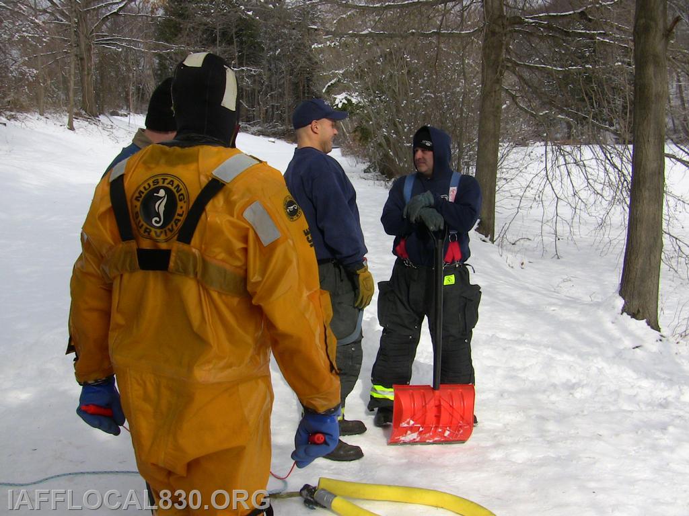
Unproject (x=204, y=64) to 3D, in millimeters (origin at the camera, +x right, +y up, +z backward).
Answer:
(-414, 573, -1668)

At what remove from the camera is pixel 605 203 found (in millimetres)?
18203

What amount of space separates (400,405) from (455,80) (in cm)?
1197

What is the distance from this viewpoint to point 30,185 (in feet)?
37.8

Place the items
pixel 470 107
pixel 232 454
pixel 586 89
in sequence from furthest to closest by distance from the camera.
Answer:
1. pixel 470 107
2. pixel 586 89
3. pixel 232 454

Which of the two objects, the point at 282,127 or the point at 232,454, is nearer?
the point at 232,454

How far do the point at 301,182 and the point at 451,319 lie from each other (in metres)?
1.29

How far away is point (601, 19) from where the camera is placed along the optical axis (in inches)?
298

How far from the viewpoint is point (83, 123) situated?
2138 centimetres

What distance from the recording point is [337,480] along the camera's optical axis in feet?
9.06

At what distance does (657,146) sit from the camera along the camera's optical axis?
5523 millimetres

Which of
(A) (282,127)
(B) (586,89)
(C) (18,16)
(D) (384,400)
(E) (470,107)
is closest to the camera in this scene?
(D) (384,400)

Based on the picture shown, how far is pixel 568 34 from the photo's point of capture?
834 cm

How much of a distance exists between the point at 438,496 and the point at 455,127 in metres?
12.1

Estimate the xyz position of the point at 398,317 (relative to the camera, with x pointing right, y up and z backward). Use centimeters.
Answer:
(35, -38, -359)

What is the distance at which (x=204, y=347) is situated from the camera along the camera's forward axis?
61.7 inches

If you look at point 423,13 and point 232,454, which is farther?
point 423,13

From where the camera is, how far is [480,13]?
9.59 m

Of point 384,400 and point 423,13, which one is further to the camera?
point 423,13

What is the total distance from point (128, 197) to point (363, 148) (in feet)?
62.6

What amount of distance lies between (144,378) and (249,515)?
1.66ft

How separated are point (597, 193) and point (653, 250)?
2393 mm

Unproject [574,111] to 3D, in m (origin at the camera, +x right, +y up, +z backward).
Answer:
(3.62, 2.30, -8.84)
